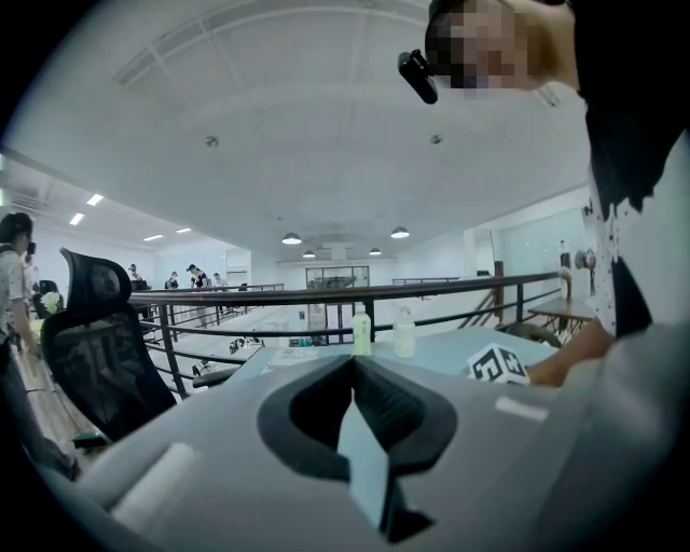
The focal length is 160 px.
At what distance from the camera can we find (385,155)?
2.901 metres

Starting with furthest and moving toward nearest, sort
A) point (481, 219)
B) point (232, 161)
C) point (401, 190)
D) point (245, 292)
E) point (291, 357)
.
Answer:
1. point (401, 190)
2. point (481, 219)
3. point (232, 161)
4. point (245, 292)
5. point (291, 357)

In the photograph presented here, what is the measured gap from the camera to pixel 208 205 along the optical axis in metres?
2.653

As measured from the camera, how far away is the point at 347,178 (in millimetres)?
3580

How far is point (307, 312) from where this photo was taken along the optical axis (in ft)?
28.313

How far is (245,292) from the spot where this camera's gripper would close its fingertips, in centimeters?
91.1

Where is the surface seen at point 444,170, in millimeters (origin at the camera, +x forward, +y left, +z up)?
(3209, -2285, 2503)

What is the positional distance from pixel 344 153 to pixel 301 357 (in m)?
3.543

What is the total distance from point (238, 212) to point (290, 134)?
8.312 ft

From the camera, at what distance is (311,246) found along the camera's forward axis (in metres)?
7.158

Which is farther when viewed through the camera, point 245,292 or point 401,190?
point 401,190

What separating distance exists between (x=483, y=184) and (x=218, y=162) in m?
5.385

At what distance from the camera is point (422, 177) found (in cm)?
352.9

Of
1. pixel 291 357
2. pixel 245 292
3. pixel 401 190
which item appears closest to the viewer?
pixel 291 357

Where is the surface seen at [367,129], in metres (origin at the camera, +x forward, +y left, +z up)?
(2.258, -0.299, 2.501)

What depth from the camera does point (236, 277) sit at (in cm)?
516.4

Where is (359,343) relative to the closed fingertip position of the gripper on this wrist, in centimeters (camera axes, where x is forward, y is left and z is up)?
(44.4, -2.7, -19.2)

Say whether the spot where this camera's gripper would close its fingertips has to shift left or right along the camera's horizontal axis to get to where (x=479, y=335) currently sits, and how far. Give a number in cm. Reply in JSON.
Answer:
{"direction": "right", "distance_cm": 69.9}

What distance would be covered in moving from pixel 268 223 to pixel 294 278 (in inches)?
124.57

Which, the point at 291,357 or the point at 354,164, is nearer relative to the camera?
the point at 291,357

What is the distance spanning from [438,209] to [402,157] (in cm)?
197.5

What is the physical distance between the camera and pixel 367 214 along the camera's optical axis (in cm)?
534.6

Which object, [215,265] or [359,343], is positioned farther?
[215,265]

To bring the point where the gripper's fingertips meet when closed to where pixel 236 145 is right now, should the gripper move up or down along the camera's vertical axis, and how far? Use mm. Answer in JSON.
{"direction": "up", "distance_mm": 2337}

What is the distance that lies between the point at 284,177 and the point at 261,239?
302.8 cm

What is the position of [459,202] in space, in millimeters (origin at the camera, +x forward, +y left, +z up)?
(3367, -2701, 1783)

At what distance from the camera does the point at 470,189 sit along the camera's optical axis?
116.22 inches
